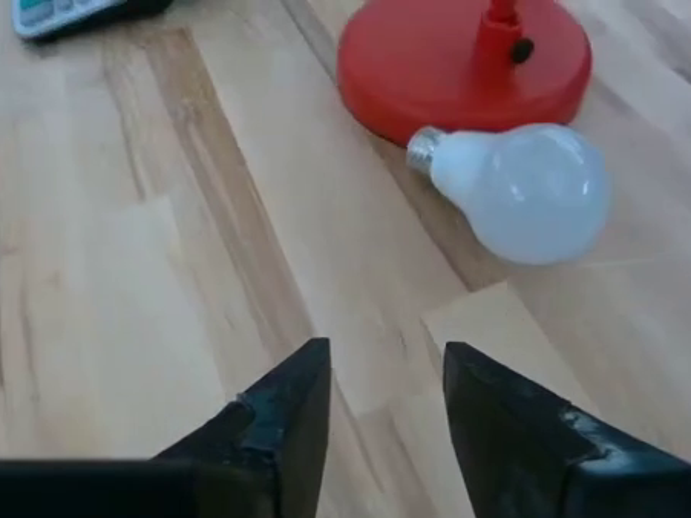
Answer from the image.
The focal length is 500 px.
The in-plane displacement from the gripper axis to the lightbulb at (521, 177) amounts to 6.5cm right and 2.3cm up.
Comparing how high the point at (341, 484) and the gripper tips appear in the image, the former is lower.
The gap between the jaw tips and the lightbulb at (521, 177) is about 13.2cm.
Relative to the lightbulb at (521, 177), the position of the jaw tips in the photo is lower.
